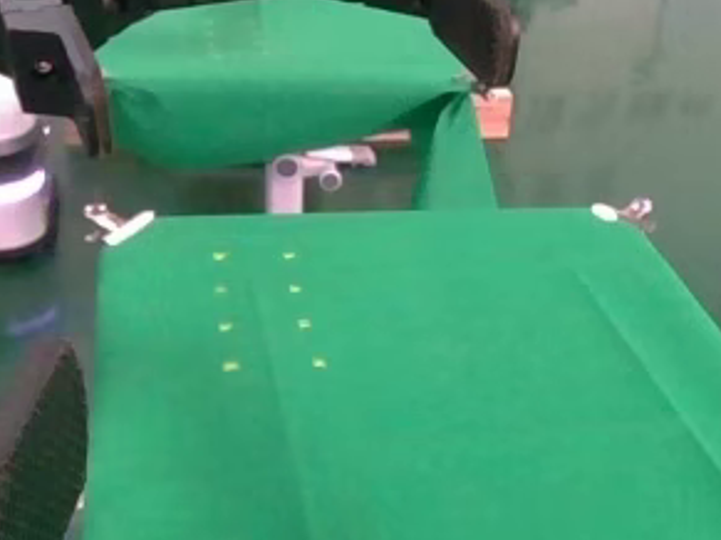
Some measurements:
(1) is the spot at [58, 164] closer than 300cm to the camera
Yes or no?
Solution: Yes.
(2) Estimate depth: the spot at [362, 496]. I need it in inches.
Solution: 30.6in.
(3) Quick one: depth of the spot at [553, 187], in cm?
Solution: 246.9cm.
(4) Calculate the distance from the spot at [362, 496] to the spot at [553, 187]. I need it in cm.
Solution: 178.2cm.
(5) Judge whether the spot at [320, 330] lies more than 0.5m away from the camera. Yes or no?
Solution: Yes.
